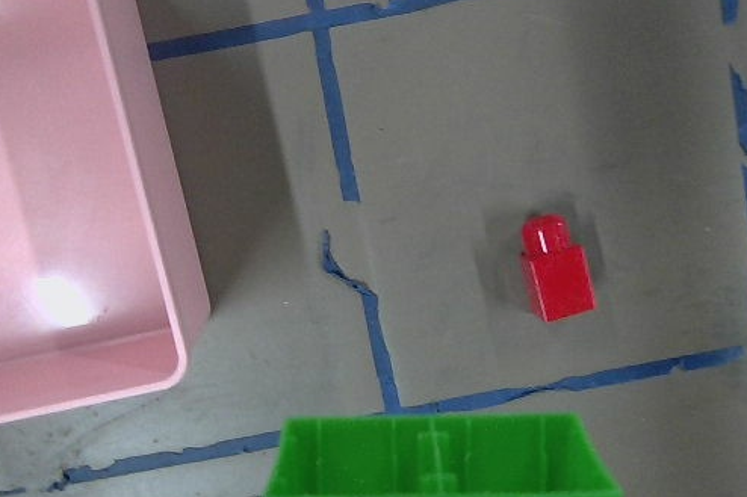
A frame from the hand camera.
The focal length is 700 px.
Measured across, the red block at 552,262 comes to 1.4 inches.
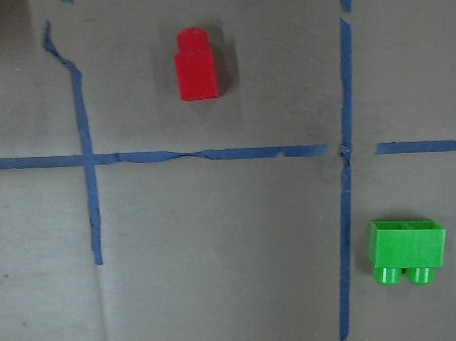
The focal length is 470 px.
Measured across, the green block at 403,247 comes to 2.6 inches.
